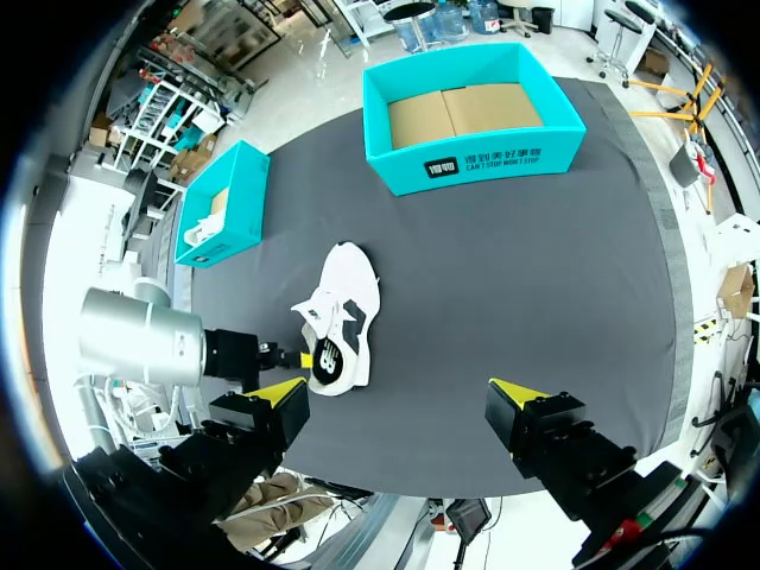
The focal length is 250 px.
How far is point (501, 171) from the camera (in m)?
0.399
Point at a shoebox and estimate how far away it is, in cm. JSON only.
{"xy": [463, 113], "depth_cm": 45.0}
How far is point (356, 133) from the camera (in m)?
0.539
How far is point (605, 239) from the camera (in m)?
0.350
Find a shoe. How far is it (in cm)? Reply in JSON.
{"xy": [341, 309], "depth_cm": 42.0}
